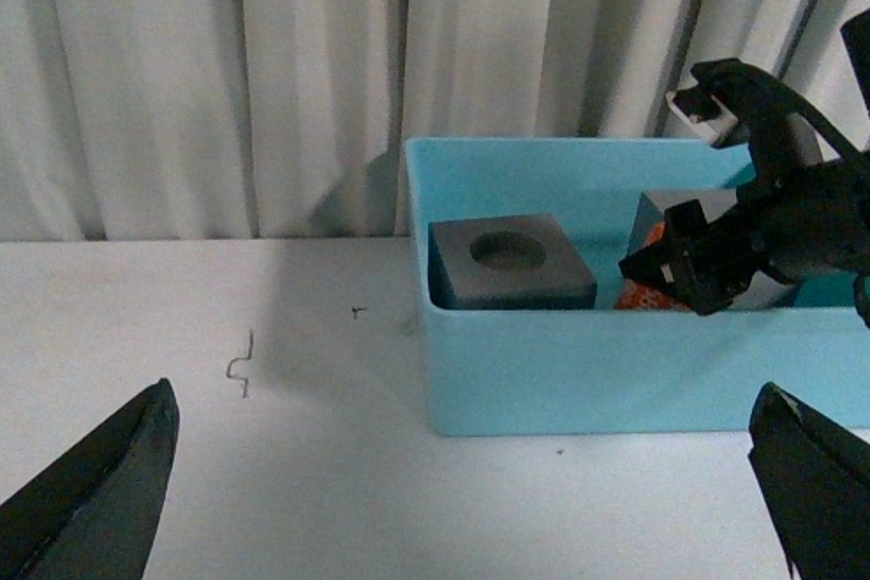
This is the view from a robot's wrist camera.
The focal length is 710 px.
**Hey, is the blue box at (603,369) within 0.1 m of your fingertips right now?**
no

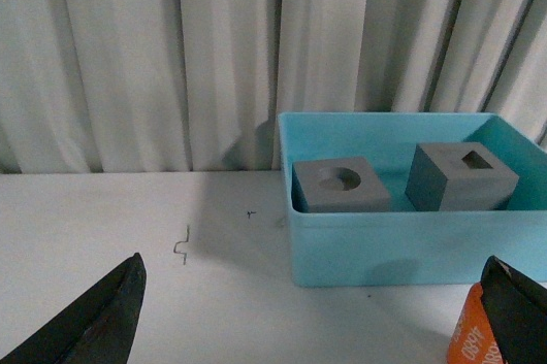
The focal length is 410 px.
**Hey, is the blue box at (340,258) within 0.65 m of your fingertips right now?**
yes

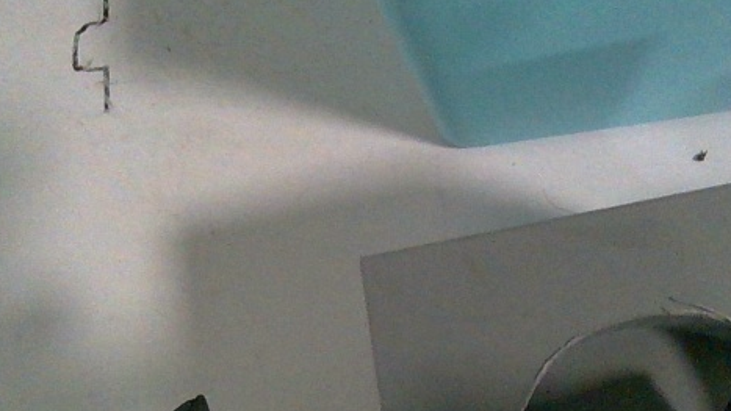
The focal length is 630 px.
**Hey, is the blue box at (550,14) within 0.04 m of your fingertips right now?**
no

